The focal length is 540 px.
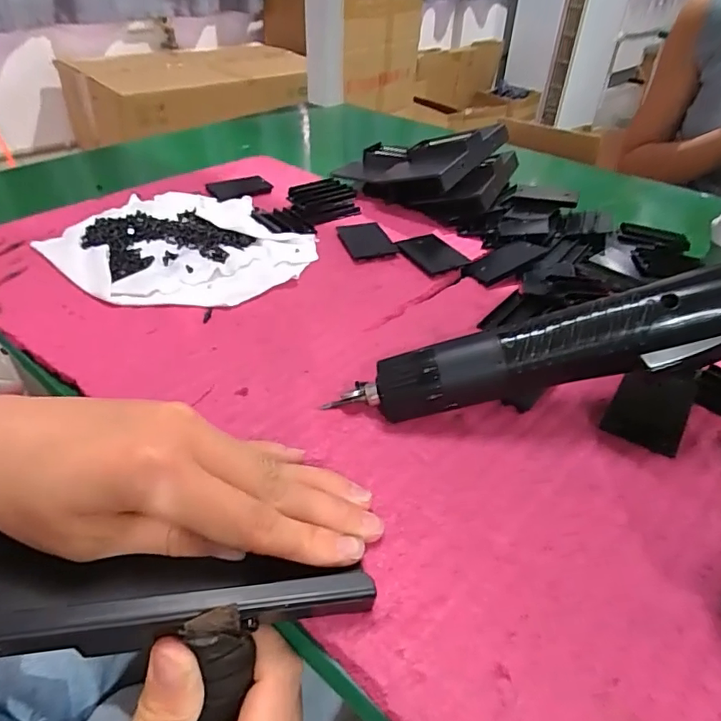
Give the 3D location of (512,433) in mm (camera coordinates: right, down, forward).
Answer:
(77, 37, 272)

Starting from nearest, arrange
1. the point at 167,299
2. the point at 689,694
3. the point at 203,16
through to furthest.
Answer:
the point at 689,694 → the point at 167,299 → the point at 203,16

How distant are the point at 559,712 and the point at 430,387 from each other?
13.9 cm

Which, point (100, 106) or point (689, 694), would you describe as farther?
point (100, 106)

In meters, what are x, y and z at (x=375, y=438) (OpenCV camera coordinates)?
(0.007, 0.039, 0.268)

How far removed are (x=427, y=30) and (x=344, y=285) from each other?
7.987 feet

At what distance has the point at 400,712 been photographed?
175 mm

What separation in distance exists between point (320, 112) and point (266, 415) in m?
0.647

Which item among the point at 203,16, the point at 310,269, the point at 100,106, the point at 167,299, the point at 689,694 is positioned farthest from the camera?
the point at 203,16

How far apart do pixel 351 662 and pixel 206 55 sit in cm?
192.3

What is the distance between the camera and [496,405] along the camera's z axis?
287 mm

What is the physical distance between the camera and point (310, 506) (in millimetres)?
213

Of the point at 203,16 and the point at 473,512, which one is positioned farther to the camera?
the point at 203,16

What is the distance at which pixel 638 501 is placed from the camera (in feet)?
0.787

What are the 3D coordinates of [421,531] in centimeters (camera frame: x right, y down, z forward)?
(2.6, 7.2, 22.7)

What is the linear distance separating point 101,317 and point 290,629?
23.6 cm

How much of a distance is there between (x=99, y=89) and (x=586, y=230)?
1401 mm

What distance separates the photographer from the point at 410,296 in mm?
365

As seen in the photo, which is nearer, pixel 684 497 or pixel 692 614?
pixel 692 614

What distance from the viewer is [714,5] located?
0.734m

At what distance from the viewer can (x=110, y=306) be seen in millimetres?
351

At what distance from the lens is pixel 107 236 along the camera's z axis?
41.2cm

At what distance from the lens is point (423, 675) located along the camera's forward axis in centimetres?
18.2
